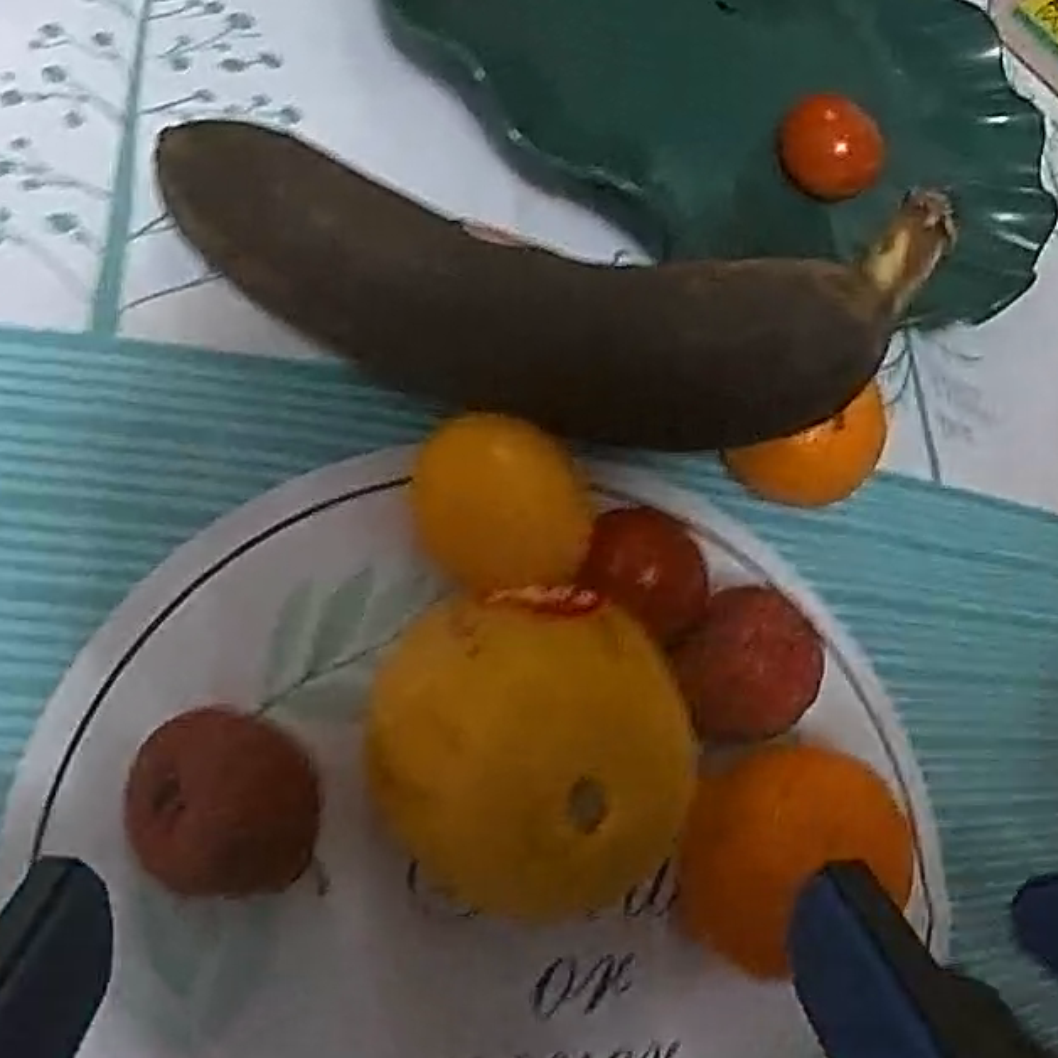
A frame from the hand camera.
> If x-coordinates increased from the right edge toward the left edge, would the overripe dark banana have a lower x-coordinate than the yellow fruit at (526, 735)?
yes
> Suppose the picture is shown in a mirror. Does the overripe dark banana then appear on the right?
no
